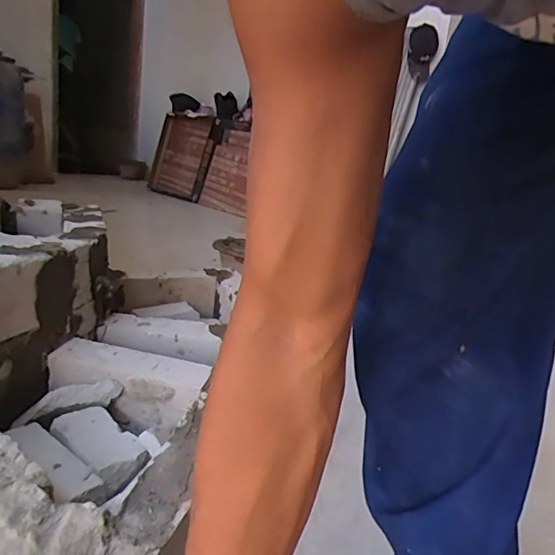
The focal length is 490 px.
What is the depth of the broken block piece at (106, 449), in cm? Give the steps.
Opposite edges: (64, 414), (131, 479)
Actual span ≈ 12.6 cm
Span in pixels = √((131 - 64)² + (479 - 414)²) = 93 px
Distance = focal length × actual span / span in pixels = 490 × 12.6 / 93 = 66.4 cm
